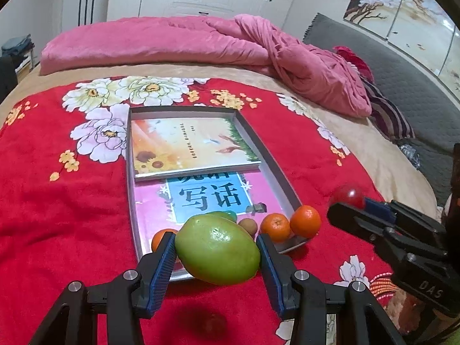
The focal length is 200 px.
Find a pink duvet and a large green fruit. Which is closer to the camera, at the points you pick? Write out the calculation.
Pink duvet: at (246, 41), depth ≈ 67.2 cm
Large green fruit: at (216, 250), depth ≈ 9.6 cm
Comparison: 9.6 < 67.2
Answer: large green fruit
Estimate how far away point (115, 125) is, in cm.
31.5
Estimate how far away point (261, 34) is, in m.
0.693
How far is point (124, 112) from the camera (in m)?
0.341
